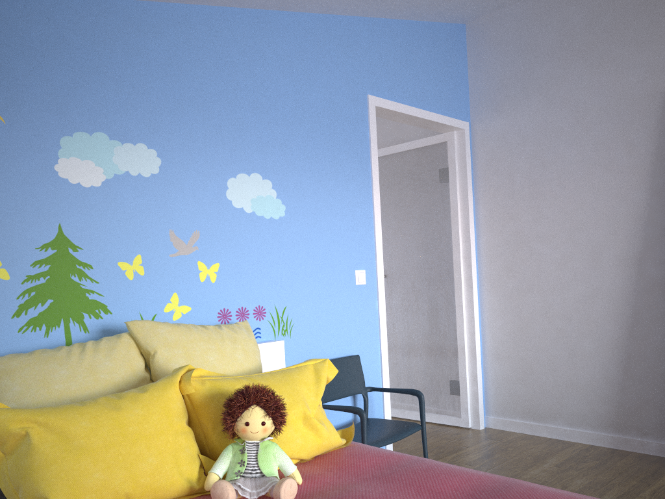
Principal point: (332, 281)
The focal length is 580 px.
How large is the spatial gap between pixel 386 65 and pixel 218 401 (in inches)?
94.8

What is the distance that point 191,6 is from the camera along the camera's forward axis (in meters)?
2.51

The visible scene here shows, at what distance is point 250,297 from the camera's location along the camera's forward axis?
8.79 feet

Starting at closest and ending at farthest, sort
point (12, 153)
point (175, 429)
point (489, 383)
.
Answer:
point (175, 429)
point (12, 153)
point (489, 383)

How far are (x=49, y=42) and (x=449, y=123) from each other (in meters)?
2.51

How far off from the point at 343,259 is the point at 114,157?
1.30 meters

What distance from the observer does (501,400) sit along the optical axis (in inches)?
155

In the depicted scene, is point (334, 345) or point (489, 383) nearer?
point (334, 345)

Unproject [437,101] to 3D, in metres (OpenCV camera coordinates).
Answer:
(0.69, -1.17, 3.76)

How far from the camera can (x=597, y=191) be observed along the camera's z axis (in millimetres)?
3428

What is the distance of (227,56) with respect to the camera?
2636 millimetres

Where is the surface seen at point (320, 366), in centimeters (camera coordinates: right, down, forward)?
(-5, 32, 217)

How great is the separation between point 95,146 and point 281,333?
118 cm

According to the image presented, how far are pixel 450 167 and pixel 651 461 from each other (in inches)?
86.1

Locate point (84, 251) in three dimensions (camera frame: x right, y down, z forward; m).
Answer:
(-0.93, -0.11, 2.16)

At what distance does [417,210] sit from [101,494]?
3.20 metres

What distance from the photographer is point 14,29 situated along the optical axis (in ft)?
6.63

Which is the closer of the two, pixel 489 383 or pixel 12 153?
pixel 12 153

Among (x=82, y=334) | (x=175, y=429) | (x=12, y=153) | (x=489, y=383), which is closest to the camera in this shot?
(x=175, y=429)

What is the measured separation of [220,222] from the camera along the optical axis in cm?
258

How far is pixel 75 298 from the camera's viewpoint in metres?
2.13

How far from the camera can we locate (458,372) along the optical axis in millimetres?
4042

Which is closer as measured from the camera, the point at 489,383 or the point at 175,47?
the point at 175,47
